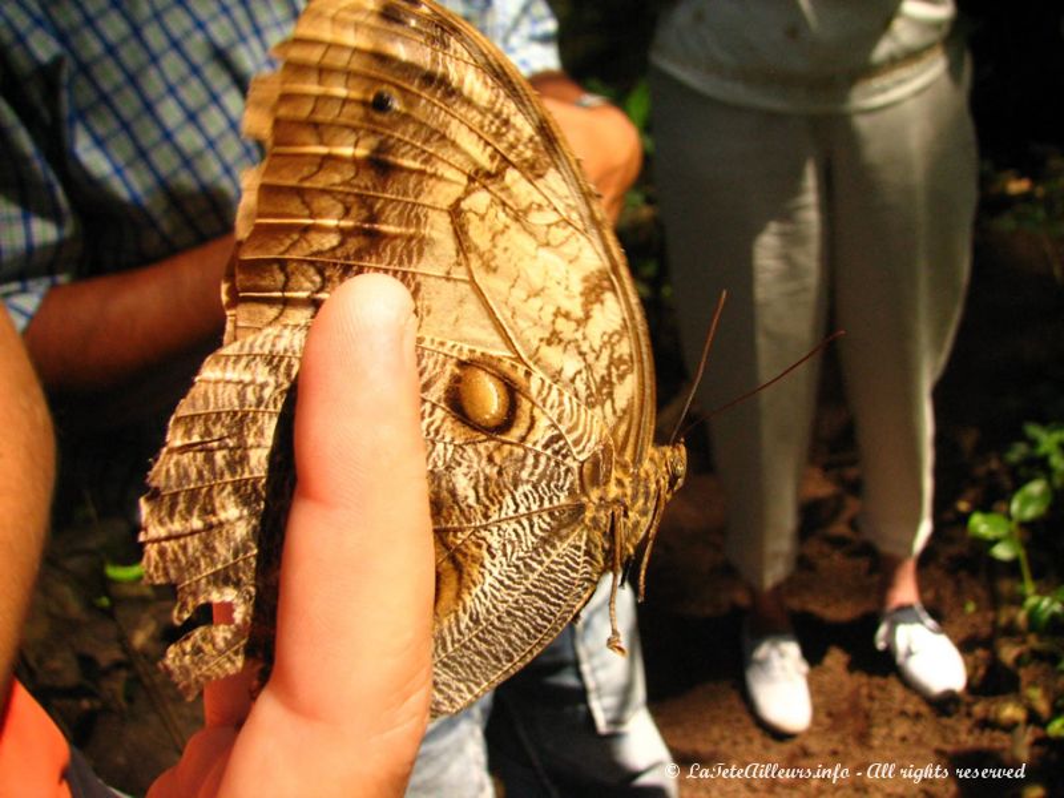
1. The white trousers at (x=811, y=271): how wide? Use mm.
434 millimeters
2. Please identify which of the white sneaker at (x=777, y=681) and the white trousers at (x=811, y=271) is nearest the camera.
The white trousers
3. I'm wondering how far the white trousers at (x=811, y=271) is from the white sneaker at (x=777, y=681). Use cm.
78.0 centimeters
